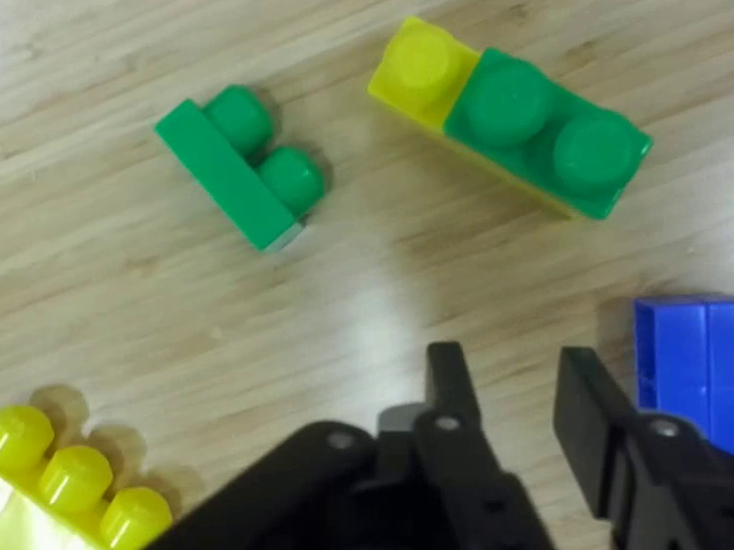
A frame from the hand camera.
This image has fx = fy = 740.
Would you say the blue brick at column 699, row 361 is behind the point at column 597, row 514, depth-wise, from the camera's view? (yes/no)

Yes.

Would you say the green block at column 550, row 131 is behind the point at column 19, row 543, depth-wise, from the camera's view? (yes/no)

No.

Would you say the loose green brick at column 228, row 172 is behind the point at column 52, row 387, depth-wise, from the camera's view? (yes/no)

No.

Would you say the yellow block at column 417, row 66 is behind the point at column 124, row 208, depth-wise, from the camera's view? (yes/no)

No.

